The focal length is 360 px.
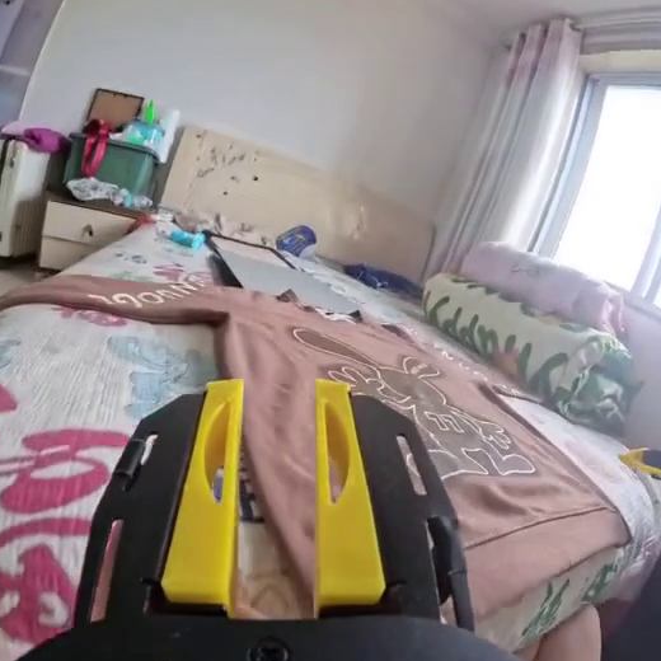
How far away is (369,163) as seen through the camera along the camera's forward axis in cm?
295.3

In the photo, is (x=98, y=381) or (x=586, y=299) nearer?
(x=98, y=381)

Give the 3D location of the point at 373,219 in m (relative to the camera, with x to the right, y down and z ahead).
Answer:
(0.383, -0.967, 3.061)

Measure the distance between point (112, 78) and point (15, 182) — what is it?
3.635 ft

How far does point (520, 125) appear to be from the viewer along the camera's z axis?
8.045 ft

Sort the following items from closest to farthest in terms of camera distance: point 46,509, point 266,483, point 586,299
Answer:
point 46,509
point 266,483
point 586,299

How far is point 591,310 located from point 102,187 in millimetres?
2673

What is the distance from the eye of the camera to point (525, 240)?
2.58 metres

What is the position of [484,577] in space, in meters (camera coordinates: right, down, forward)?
(0.166, 0.240, 0.290)

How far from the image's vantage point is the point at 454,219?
9.592 ft

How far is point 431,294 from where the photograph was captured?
2071mm

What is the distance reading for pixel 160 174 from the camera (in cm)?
237.4

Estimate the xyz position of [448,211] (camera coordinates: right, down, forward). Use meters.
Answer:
(1.078, -1.082, 3.113)

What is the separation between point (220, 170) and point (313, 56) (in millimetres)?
1265

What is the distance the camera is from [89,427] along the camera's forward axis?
26.3 centimetres

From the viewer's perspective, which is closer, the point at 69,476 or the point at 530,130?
the point at 69,476

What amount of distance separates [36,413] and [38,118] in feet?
9.73

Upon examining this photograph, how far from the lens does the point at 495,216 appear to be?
8.241 ft

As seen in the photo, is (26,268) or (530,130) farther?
(530,130)

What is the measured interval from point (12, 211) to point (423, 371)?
2.55 metres

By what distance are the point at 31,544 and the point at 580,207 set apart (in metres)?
3.20

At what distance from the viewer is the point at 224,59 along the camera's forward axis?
2.28 meters

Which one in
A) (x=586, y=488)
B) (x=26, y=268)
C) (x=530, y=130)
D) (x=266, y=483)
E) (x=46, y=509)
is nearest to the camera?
(x=46, y=509)
